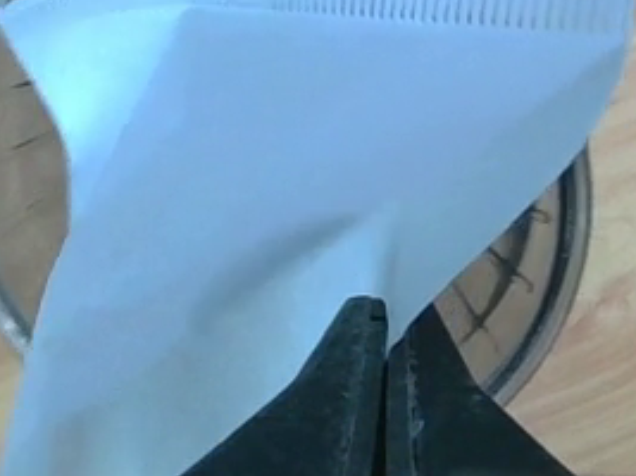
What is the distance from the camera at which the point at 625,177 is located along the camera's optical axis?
1.161 ft

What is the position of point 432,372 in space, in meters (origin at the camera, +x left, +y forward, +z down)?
(-0.012, 0.108, 0.014)

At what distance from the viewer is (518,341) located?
0.163 meters

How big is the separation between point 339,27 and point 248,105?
0.017m

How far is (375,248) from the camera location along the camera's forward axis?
0.456ft

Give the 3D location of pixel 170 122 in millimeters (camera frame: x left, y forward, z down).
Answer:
(20, 145, -16)

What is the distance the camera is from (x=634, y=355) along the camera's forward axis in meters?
0.377

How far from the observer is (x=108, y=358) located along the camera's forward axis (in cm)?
15.5

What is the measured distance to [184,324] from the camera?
0.153 meters

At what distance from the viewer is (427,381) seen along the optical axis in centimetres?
10.5

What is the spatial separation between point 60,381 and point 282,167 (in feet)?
0.158

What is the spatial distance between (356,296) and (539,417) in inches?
10.81

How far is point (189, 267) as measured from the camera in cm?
15.0

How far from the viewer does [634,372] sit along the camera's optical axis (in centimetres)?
37.9

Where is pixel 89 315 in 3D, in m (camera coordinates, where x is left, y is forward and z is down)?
(0.033, 0.154, 0.011)
